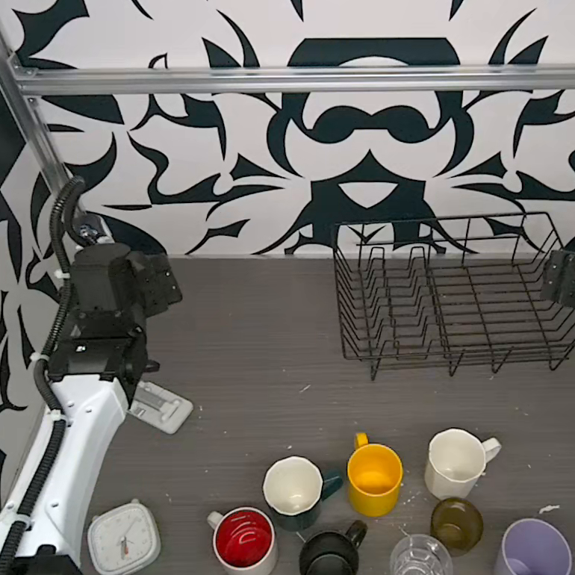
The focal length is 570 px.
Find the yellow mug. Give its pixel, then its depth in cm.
(374, 474), 90.2 cm
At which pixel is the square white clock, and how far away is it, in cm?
(136, 542), 82.5 cm
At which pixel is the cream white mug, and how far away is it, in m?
(456, 458), 0.888 m
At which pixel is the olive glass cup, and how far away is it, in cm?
(458, 524), 85.9 cm
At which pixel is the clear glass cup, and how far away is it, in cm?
(422, 565), 83.0 cm
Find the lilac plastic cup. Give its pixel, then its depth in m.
(529, 564), 0.829 m
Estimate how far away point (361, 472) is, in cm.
89.9
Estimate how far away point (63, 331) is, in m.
0.60
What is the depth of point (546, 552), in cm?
74.2
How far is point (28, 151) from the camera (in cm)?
104.0
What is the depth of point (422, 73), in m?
1.00
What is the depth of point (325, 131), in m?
1.05
